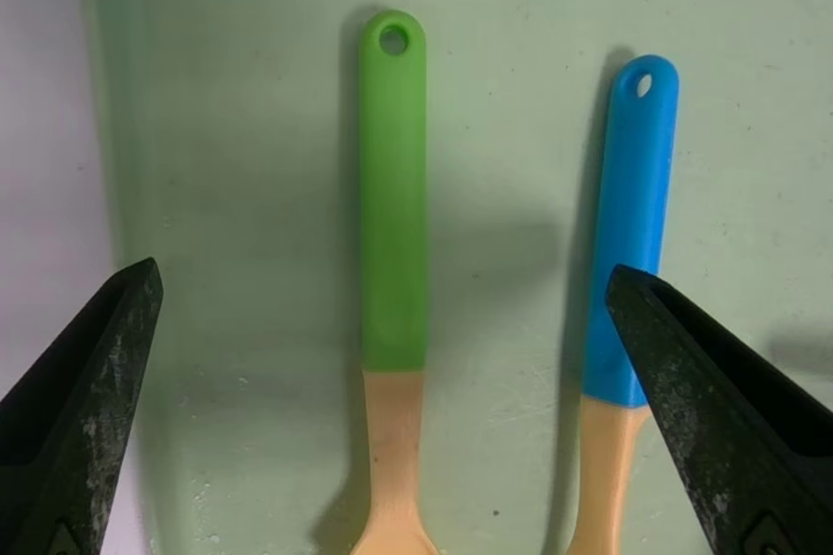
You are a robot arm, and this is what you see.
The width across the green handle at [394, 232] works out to 1.4 cm.
